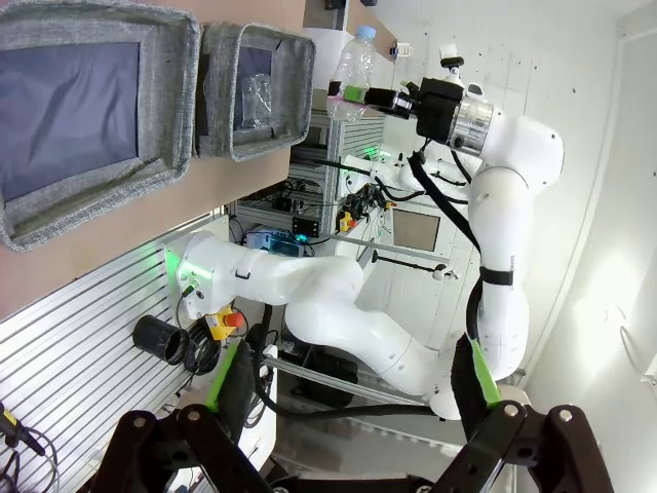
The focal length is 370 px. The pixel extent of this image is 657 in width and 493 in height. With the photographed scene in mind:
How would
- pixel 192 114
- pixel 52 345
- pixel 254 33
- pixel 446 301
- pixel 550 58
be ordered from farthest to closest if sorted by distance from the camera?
pixel 446 301
pixel 550 58
pixel 254 33
pixel 52 345
pixel 192 114

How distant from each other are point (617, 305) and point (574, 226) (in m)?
1.14

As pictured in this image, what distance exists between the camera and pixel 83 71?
320mm

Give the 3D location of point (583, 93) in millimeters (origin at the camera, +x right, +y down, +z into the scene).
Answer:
(2215, -1395, 2552)

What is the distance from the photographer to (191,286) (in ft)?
2.63

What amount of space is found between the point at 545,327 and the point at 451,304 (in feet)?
3.51

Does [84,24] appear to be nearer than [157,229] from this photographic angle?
Yes

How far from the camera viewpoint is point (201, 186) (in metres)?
0.61

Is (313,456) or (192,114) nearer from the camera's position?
(192,114)

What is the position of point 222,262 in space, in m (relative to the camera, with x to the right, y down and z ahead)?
(-0.242, 0.023, 0.792)

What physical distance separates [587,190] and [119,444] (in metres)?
3.68

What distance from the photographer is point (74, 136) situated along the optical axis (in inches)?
13.41

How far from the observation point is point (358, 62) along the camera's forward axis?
0.54 metres

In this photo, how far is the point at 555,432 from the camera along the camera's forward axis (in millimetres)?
83

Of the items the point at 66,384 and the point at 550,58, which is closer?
the point at 66,384

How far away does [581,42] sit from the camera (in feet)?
7.82

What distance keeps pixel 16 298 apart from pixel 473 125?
630 millimetres

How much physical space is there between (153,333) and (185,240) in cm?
22.1

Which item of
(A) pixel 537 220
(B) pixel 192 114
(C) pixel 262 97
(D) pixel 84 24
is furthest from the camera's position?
(A) pixel 537 220

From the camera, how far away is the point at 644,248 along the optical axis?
1.82 metres

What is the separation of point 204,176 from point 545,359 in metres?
3.73

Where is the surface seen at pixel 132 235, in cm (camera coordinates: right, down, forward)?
(-28.9, -2.3, 48.5)

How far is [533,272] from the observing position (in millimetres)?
3271
